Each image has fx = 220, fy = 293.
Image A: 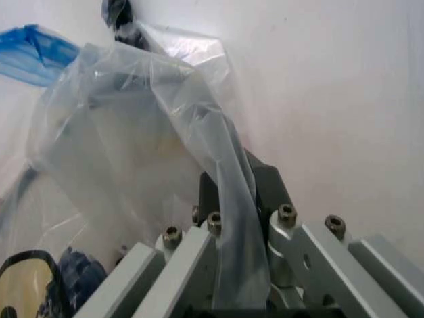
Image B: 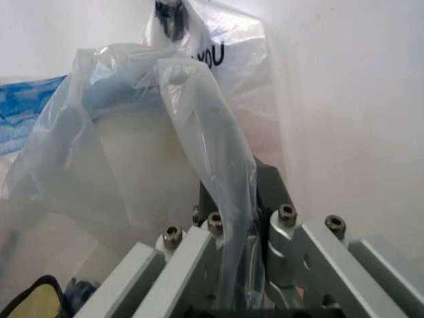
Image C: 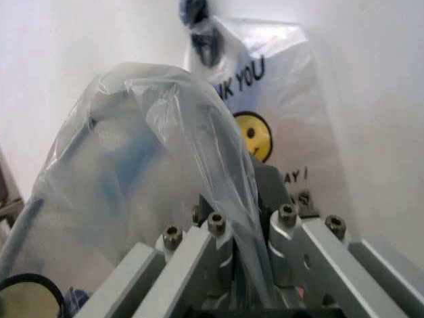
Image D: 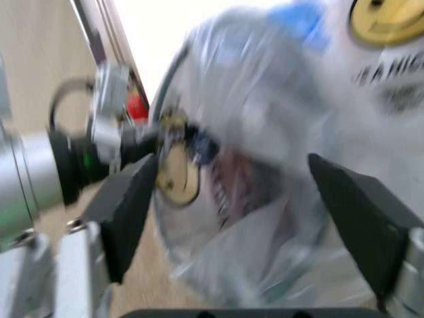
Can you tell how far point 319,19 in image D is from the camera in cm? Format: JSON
{"estimate_cm": 38.9}
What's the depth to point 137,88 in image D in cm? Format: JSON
{"estimate_cm": 94.8}
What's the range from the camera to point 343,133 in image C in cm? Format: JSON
{"estimate_cm": 34.4}
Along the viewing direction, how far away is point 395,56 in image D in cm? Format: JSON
{"estimate_cm": 34.2}
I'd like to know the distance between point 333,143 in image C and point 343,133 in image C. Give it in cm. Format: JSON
{"estimate_cm": 2.3}
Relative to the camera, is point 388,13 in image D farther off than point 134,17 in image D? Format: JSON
{"estimate": false}
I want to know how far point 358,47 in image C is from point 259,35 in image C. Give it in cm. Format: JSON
{"estimate_cm": 14.2}
